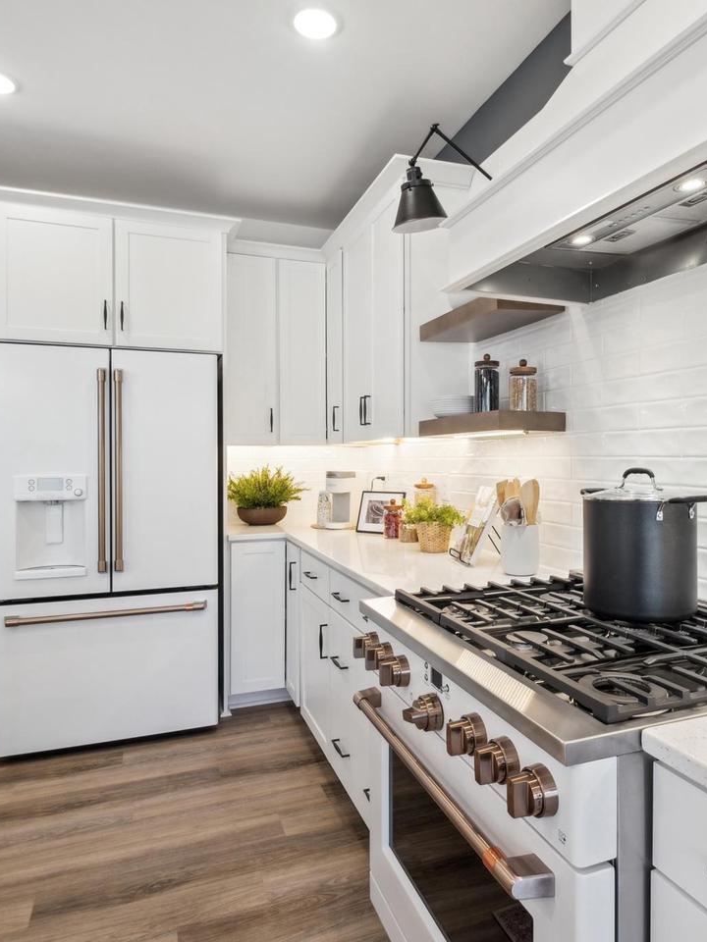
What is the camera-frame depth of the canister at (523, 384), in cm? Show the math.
Opposite edges: (523, 358), (523, 411)
Actual size parallel to the image plane ~ 17.6 cm
Size in pixels = 411 - 358 = 53 px
Focal length ~ 590 px
Depth = focal length * actual size / size in pixels = 590 * 17.6 / 53 = 195.9 cm
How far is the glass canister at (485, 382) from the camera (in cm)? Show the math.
Opposite edges: (486, 353), (487, 412)
Actual size parallel to the image plane ~ 22.5 cm
Size in pixels = sqrt((487 - 486)**2 + (412 - 353)**2) = 59 px
Depth = focal length * actual size / size in pixels = 590 * 22.5 / 59 = 225.0 cm
